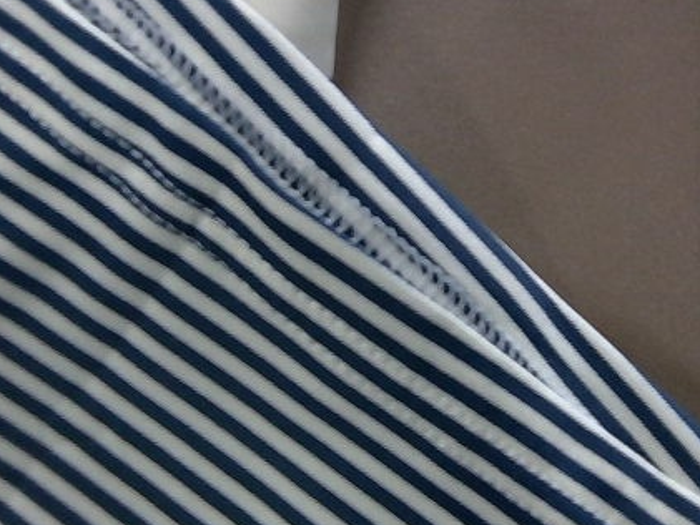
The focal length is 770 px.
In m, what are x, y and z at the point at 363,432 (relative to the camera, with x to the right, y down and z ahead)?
(0.002, 0.031, 0.139)

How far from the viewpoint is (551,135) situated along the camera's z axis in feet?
0.480

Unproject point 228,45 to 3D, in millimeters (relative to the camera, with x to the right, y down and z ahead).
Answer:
(-22, -39, 138)

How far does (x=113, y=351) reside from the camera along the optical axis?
14.3 cm

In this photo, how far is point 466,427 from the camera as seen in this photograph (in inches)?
5.35

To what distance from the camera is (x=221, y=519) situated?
0.456 ft

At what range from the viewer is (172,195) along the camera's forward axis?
14.0 centimetres

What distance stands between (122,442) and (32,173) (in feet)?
0.166

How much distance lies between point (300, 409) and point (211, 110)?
0.184 ft

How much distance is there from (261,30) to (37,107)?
1.69 inches

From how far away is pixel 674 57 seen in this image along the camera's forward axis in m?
0.146

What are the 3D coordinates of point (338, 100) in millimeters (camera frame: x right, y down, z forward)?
(-2, -29, 137)

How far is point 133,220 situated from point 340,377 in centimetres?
4.6

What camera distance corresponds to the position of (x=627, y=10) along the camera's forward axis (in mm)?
146

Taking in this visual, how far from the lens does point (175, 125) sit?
0.454ft

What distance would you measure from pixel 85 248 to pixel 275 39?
5.0cm

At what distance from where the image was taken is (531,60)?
147mm

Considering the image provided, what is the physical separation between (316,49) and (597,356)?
0.078 m
